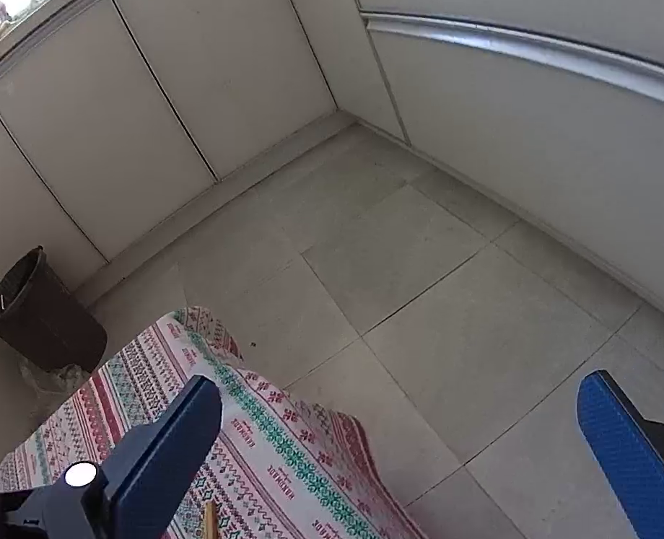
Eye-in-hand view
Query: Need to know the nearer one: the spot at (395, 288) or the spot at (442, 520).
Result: The spot at (442, 520).
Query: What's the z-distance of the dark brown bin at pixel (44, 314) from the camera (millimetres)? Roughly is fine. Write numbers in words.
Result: Eight hundred ninety-eight millimetres.
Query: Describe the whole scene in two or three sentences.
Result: The view looks down at a corner of a room with a pale tiled floor and plain, light-coloured cabinets along two sides. A patterned cloth with red, green and white stripes drapes across the lower left, near a dark brown bin. Two blue gripper fingers reach in from the bottom of the view.
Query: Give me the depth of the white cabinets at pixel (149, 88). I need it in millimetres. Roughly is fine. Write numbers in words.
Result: Nine hundred ninety millimetres.
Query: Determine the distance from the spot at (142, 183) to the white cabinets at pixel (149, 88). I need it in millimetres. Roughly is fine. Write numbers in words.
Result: Two hundred fifty-six millimetres.
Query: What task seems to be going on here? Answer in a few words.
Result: Unclear; possibly moving around a kitchen.
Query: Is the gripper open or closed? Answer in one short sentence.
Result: The gripper is open.
